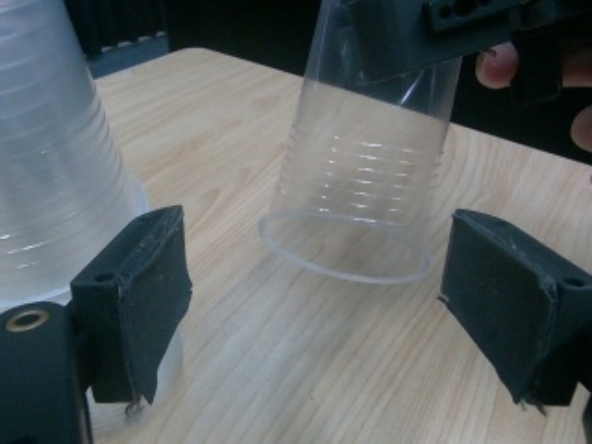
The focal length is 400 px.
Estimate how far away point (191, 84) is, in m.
0.450
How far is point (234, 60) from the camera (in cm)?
50.9
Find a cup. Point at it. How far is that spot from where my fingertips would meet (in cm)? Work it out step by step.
Where the fingertips would meet: at (313, 249), depth ≈ 11.4 cm
Cup: at (378, 211), depth ≈ 13.9 cm
Forward = object depth - fingertip depth = 13.9 - 11.4 = 2.5 cm
Right of the fingertips ≈ 2.4 cm
Down from the fingertips ≈ -1.1 cm
Straight-line distance = √(forward² + right² + down²) = √(2.5² + 2.4² + (-1.1)²) = 3.6 cm
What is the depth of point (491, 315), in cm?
8.4
